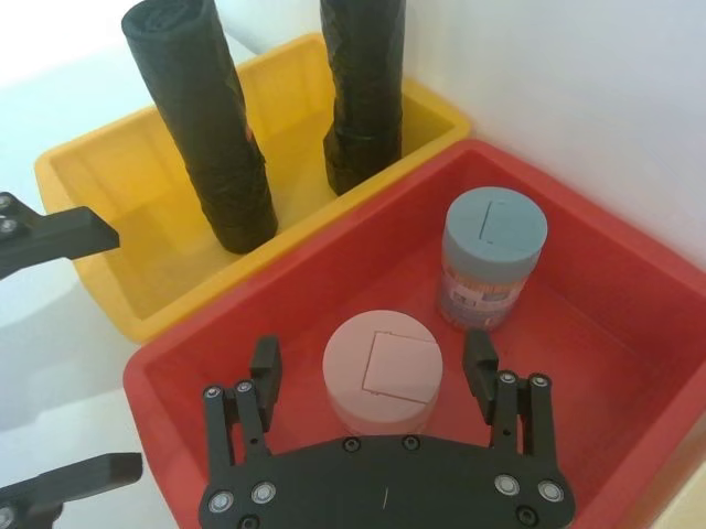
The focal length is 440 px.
Please verify whether the lens is less than 3 inches from the point at <356, 443>. Yes or no?
No.
how far is the point at <606, 228> from the point at <322, 497> in real life
I need it in inches. Answer in a sentence.
The estimated distance from the point at <606, 228> to the point at <322, 497> is 7.8 inches.
Of the two, the point at <606, 228> and the point at <322, 497>, which one is farther back? Answer in a sentence.
Between the point at <606, 228> and the point at <322, 497>, the greater distance from the camera belongs to the point at <606, 228>.
depth from camera for the point at <504, 53>
I need it in inches. Answer in a sentence.
Measured from the camera, the point at <504, 53> is 9.8 inches away.
How far does the point at <648, 281> lie from the point of view of this shot in inches? Answer in a sentence.
From the viewpoint of this photo, the point at <648, 281> is 8.6 inches away.
What depth does the camera see the point at <646, 246> at in inches? Answer in a sentence.
In this image, the depth of the point at <646, 246> is roughly 8.5 inches.
what depth is the point at <474, 489> at
I need it in inches. Tell me briefly.
The depth at the point at <474, 489> is 3.9 inches.
distance the point at <474, 489> and the point at <648, 281>
I need it in inches. Answer in a sentence.
In the real scene, the point at <474, 489> and the point at <648, 281> are separated by 6.9 inches, point to point.
